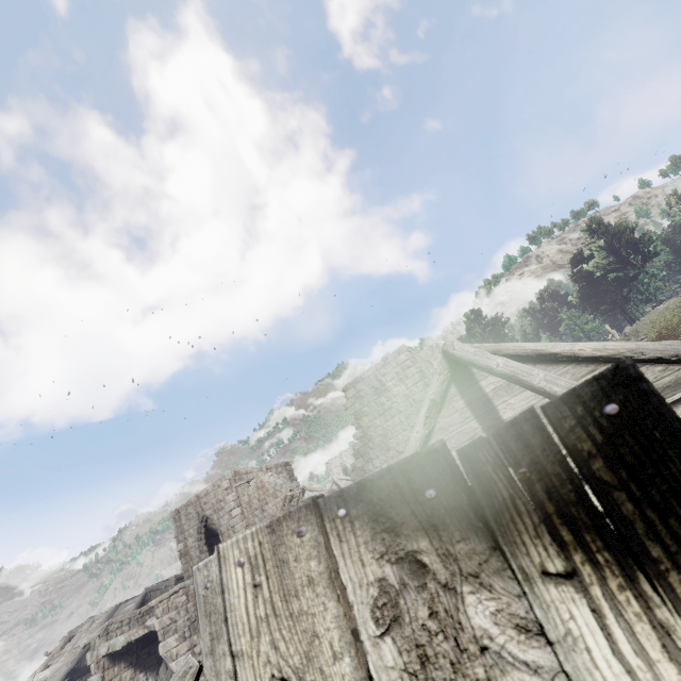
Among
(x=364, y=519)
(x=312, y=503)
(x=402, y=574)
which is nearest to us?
(x=402, y=574)

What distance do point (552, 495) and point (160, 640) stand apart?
811 inches

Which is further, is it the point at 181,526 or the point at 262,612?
the point at 181,526

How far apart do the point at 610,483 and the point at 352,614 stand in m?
0.41

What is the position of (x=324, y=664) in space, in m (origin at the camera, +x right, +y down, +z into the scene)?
(-0.03, 0.50, 0.52)

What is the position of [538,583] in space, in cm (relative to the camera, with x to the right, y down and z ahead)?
(25, 30, 42)

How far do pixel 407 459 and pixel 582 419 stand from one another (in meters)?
0.26

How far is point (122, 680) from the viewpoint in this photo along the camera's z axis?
595 inches

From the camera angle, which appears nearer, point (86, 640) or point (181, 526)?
point (86, 640)

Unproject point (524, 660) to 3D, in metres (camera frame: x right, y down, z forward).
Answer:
(0.23, 0.40, 0.42)

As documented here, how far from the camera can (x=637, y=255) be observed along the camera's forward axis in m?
38.6

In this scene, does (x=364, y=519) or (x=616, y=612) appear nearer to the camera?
(x=616, y=612)

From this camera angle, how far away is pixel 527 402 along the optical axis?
790 cm

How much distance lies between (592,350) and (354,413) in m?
12.3

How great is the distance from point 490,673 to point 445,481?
23cm

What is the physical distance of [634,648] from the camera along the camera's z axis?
14.6 inches

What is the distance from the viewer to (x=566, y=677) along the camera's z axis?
385 mm

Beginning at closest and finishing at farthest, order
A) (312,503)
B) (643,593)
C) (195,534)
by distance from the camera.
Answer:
(643,593)
(312,503)
(195,534)

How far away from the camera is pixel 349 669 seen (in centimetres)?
50

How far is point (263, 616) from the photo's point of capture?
0.59 metres

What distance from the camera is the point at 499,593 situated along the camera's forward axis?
0.46 metres

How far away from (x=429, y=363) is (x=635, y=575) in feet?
70.6

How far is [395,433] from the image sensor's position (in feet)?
55.2
